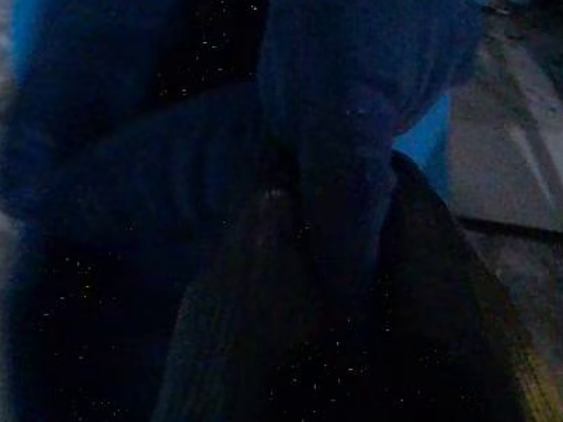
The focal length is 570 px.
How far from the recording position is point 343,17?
68 millimetres

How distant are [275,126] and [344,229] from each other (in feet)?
0.05

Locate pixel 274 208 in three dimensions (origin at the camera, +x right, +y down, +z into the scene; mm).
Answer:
(-1, 0, 62)

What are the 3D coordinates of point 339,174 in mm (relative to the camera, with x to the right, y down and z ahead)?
(6, -4, 63)

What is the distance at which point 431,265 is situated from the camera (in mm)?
62

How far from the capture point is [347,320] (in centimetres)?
6.0

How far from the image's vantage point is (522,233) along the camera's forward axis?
92.6cm

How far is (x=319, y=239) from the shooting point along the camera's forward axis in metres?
0.06

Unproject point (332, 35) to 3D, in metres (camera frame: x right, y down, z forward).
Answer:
(0.006, -0.021, 0.067)

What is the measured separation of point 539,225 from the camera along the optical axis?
95.6 cm

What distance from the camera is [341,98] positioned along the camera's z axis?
6.5 cm

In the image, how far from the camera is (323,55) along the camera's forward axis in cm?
6.6

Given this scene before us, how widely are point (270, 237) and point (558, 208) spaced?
1.03 m

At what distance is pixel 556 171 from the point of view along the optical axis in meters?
1.03
